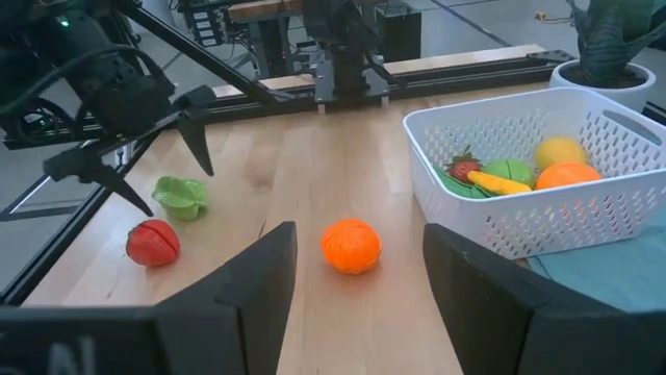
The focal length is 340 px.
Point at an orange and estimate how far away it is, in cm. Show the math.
Position in the image: (350, 247)
Edge pixels: (321, 246), (382, 246)
Apparent size = 382 - 321 = 61 px
Physical size ≈ 5.4 cm
Depth = focal length · physical size / apparent size = 340 · 5.4 / 61 = 30.1 cm
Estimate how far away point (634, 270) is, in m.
0.27
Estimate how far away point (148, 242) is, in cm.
32.4
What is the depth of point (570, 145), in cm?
34.1
